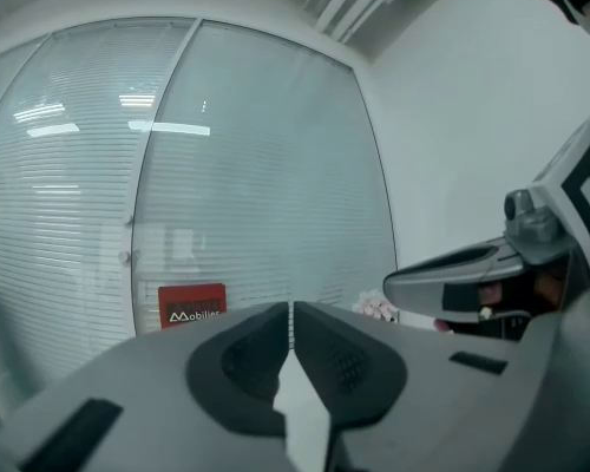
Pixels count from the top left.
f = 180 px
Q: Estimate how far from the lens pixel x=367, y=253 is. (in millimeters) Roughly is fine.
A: approximately 761mm
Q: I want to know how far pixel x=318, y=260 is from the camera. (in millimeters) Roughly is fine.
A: approximately 653mm
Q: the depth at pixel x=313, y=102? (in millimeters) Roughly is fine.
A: approximately 739mm
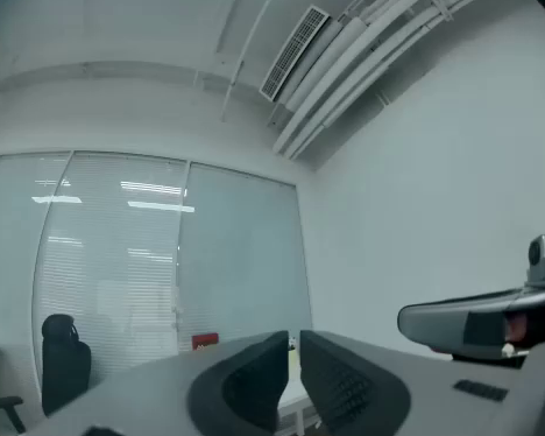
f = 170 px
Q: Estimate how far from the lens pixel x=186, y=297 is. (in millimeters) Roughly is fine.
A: approximately 1051mm
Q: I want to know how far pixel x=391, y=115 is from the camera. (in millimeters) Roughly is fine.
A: approximately 1257mm
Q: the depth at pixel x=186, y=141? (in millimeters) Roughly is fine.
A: approximately 1562mm
